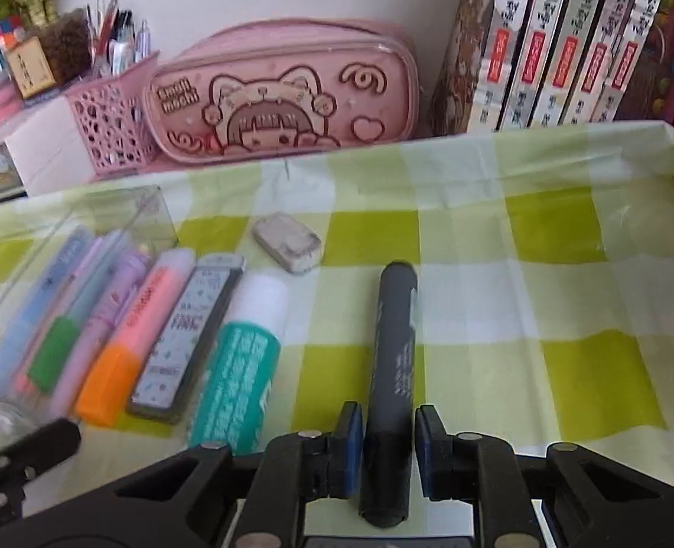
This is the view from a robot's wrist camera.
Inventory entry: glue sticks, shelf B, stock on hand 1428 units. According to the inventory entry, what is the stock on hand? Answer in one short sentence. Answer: The stock on hand is 1428 units.
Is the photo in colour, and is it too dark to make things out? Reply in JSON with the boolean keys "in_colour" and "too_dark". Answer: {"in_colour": true, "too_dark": false}
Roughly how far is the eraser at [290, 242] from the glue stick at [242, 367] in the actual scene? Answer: ~10.2 cm.
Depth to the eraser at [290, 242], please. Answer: ~25.4 cm.
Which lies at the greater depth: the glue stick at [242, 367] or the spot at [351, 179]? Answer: The spot at [351, 179].
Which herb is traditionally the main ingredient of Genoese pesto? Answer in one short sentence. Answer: Genoese pesto is traditionally made with basil.
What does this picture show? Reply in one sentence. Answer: A robot gripper is positioned around a dark marker on a checked tablecloth, with other stationery, a pink case and some books nearby.
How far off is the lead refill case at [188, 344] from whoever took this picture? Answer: ~21.0 cm.
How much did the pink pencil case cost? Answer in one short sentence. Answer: I can't tell its price from a photo.
